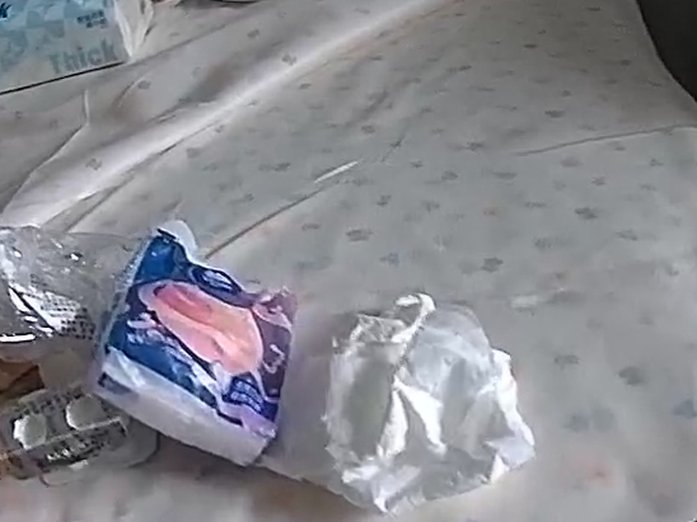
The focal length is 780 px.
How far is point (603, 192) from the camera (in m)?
0.312
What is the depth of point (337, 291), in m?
0.286
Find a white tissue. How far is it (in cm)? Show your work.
Location: (420, 409)
Endpoints: (325, 424), (511, 372)
Size in the image = sqrt((511 - 325)**2 + (424 - 372)**2) = 193 px
Actual size ~ 5.4 cm
Distance = focal length * actual size / size in the image = 780 * 5.4 / 193 = 21.8 cm
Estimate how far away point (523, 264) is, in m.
0.284
